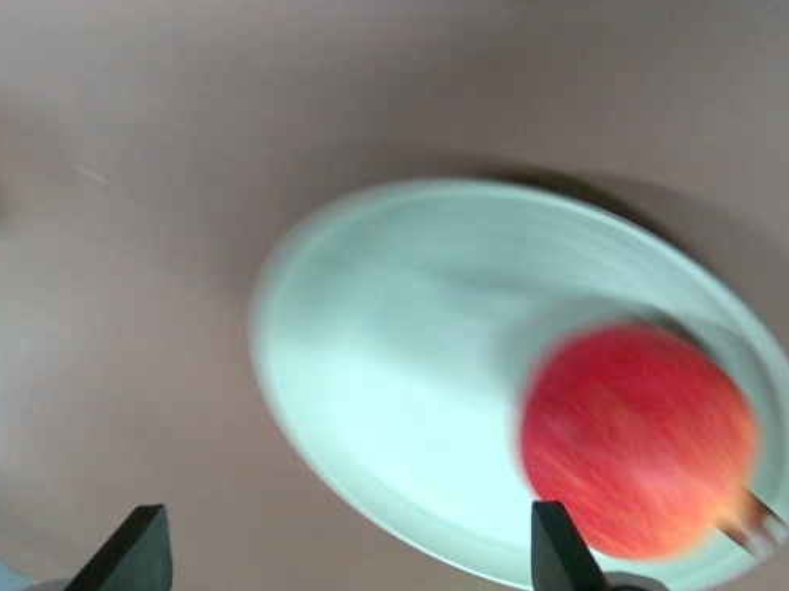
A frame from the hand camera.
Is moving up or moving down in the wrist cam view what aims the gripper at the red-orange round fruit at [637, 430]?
up
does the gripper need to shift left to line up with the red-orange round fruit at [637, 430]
no
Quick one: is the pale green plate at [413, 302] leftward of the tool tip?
no
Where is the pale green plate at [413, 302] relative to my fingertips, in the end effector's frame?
0.8 inches right, 1.7 inches up, 4.3 inches forward
